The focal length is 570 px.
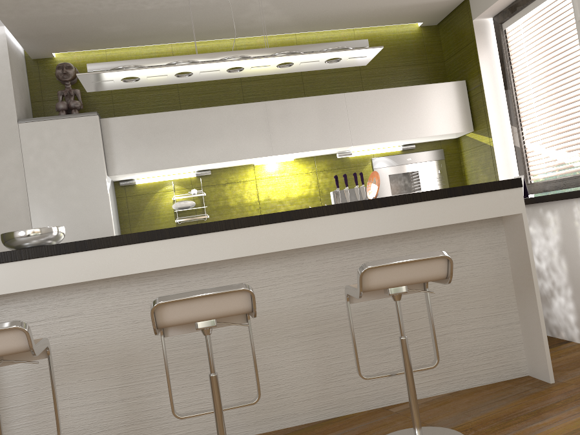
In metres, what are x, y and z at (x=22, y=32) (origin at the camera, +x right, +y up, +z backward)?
(-1.84, 1.28, -3.95)

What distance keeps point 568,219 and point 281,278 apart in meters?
2.02

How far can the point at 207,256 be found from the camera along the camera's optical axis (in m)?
2.83

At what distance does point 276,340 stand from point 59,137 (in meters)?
2.19

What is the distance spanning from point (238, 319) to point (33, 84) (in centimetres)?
297

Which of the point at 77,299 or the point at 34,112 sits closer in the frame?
the point at 77,299

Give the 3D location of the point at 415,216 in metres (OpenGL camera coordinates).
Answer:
(0.67, 0.01, -3.03)

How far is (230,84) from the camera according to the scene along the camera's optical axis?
4.73 m

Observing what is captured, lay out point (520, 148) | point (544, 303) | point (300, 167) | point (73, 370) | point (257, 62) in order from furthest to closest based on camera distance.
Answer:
1. point (300, 167)
2. point (520, 148)
3. point (544, 303)
4. point (257, 62)
5. point (73, 370)

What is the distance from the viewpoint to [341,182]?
486cm

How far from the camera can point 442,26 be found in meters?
5.02

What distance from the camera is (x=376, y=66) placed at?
16.3ft

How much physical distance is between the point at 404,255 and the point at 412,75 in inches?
92.8

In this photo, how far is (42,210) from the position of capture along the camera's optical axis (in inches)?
157

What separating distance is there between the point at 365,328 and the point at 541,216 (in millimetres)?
1737

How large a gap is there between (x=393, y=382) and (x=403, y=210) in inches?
37.8

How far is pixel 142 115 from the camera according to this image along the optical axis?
14.0 ft

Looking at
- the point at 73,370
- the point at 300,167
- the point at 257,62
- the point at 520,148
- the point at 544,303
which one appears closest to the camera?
the point at 73,370

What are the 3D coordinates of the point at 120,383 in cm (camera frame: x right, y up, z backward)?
(-86, -84, -292)

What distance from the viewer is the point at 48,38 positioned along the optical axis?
13.5 ft

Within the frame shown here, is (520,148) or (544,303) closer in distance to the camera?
(544,303)

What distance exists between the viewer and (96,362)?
2.90 m

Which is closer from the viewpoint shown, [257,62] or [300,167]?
[257,62]
